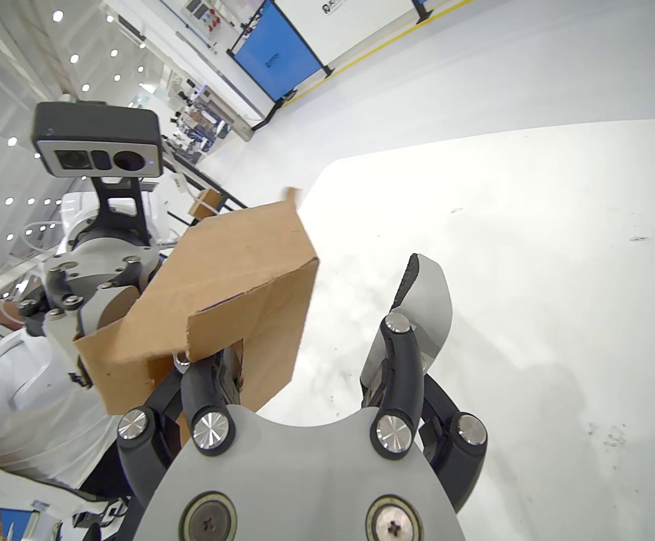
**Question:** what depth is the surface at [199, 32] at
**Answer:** The depth is 3182 mm.

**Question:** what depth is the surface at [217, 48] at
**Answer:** The depth is 3342 mm.

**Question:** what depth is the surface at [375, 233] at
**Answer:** The depth is 413 mm.

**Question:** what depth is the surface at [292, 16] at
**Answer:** The depth is 2596 mm.

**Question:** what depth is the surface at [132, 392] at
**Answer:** The depth is 121 mm.

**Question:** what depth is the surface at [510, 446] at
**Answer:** The depth is 191 mm.

